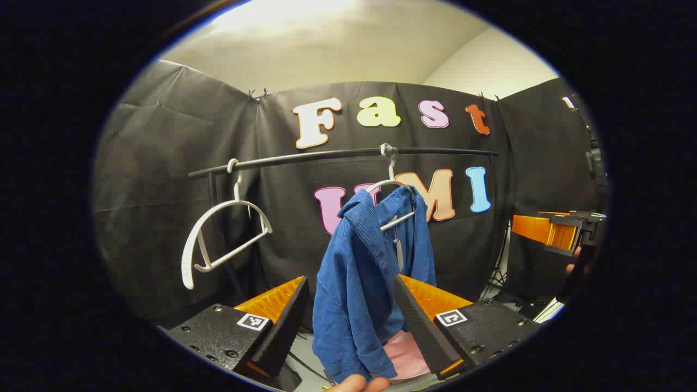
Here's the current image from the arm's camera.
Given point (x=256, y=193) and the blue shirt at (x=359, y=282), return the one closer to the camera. The blue shirt at (x=359, y=282)
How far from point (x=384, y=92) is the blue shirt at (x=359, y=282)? 1.010 meters
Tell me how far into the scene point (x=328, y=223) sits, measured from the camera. 0.773 meters
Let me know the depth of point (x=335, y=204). 0.774 meters
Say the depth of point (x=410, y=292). 0.104 meters
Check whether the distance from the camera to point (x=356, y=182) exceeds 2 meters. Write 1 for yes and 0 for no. 0
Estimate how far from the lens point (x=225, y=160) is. 0.603 meters
